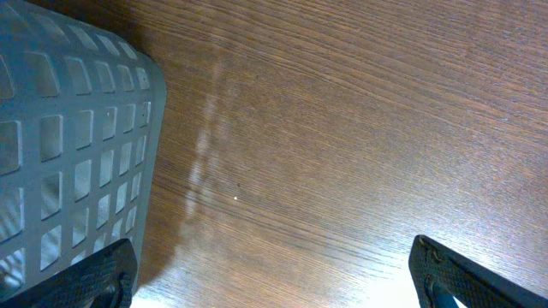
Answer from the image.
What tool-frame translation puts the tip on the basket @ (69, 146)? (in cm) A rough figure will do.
12 cm to the left, 1 cm up, 7 cm forward

